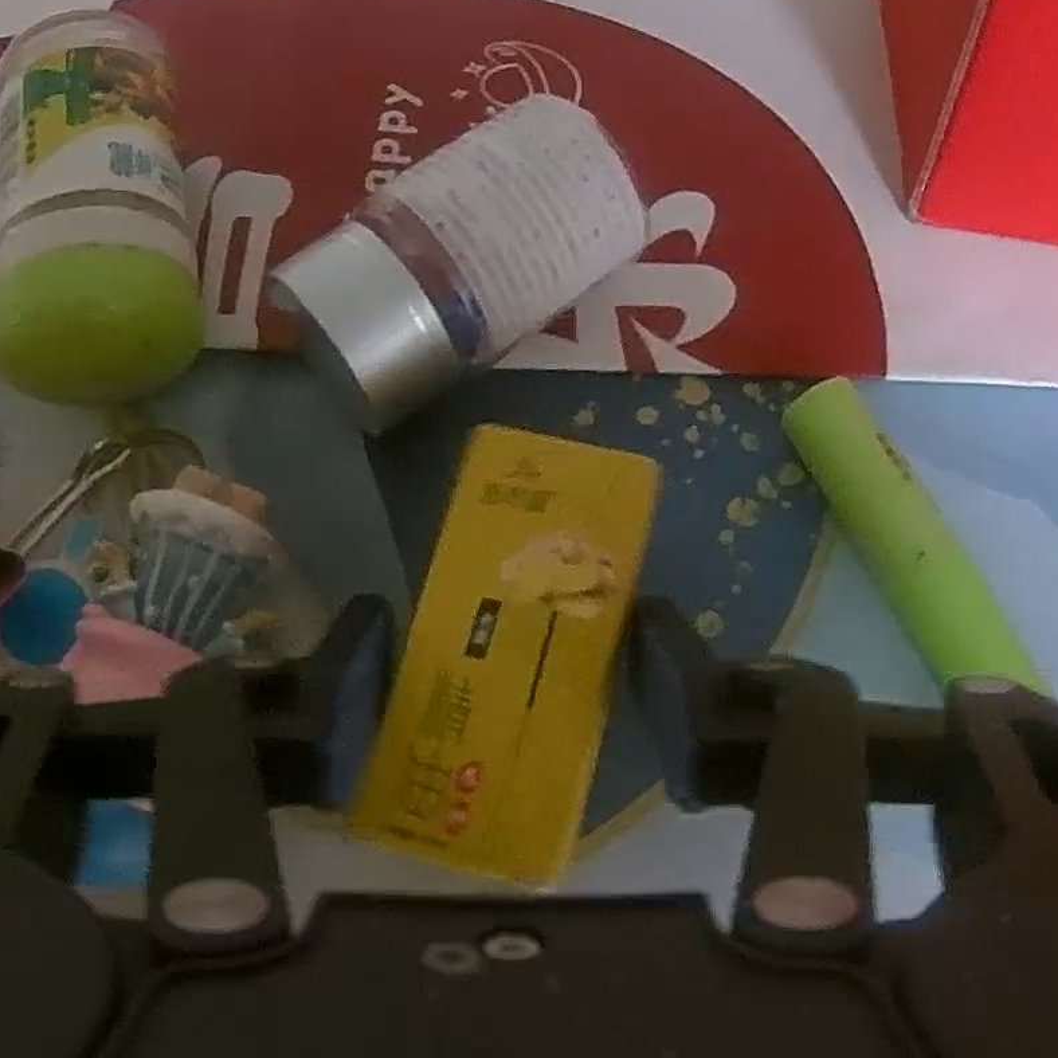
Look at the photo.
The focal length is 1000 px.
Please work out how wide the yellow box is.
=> about 28mm
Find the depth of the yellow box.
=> about 124mm
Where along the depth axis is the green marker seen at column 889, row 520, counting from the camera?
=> about 171mm
